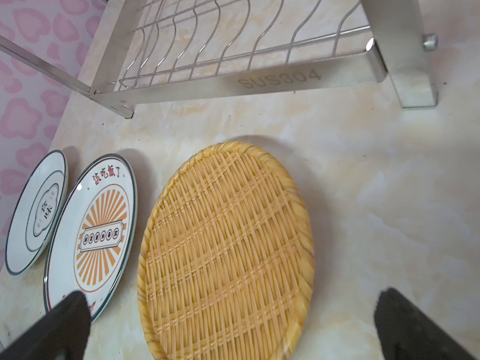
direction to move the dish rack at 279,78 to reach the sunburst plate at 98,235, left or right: left
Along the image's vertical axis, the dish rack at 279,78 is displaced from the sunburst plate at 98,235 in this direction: up.
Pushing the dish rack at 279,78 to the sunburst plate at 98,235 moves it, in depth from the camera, farther
